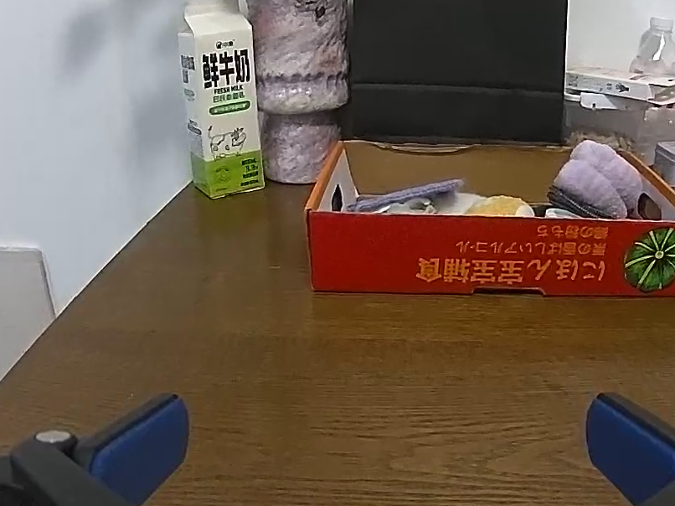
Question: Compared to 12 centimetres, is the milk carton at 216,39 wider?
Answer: Nope.

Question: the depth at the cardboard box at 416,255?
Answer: 50.1 centimetres.

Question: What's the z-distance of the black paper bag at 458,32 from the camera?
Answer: 70.8 centimetres.

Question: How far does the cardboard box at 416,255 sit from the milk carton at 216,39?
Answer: 37.3 centimetres.

